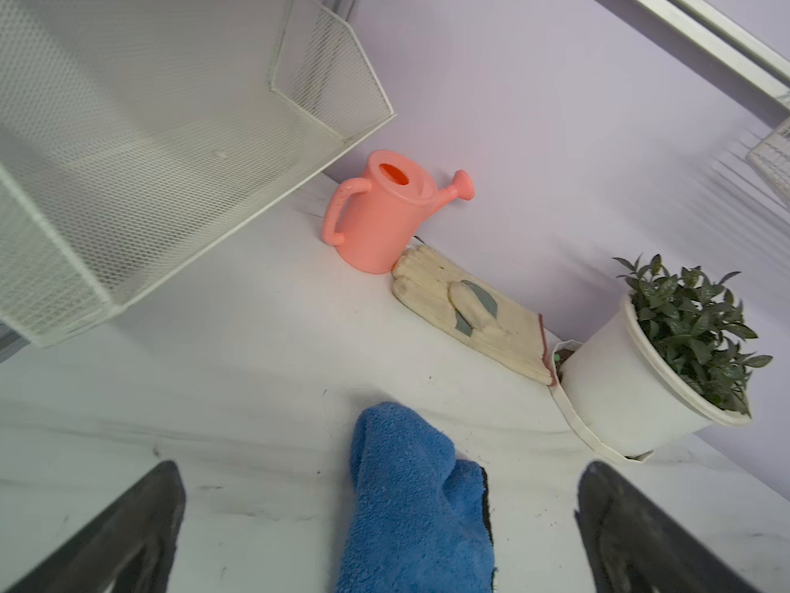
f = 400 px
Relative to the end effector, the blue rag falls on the right.
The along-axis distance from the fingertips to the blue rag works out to 9.6 cm.
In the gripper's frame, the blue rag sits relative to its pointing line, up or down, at 21.3 cm down.
